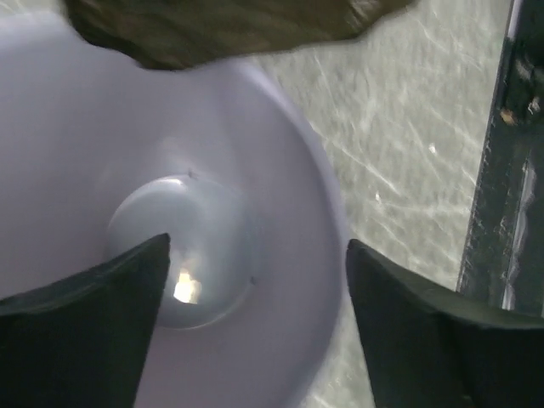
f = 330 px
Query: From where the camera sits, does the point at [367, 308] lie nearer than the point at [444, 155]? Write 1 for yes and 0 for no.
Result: 1
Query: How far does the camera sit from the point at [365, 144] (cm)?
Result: 45.7 cm
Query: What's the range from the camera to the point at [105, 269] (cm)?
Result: 10.2 cm
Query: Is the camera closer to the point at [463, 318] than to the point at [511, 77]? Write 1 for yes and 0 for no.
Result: 1
